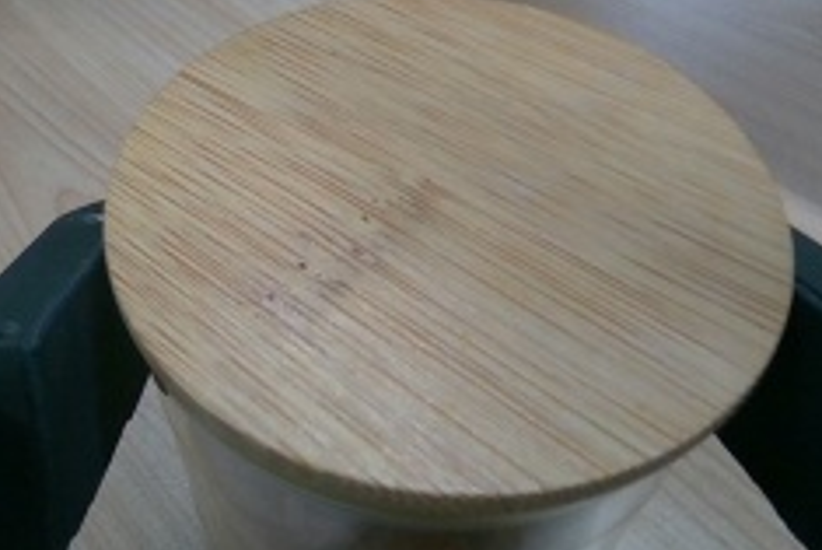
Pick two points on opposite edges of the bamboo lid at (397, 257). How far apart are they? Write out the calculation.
Actual span ≈ 6.6 cm
Opposite edges: (110, 257), (788, 257)
Span in pixels = 788 − 110 = 678 px
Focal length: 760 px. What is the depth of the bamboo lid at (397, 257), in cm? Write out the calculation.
Depth = focal length × actual span ÷ span in pixels = 760 × 6.6 ÷ 678 = 7.4 cm
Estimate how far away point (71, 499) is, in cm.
7.4
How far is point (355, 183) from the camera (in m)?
0.08
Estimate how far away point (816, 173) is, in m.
0.21
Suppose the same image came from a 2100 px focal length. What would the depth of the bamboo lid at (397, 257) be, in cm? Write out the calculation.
Depth = focal length × actual span ÷ span in pixels = 2100 × 6.6 ÷ 678 = 20.4 cm
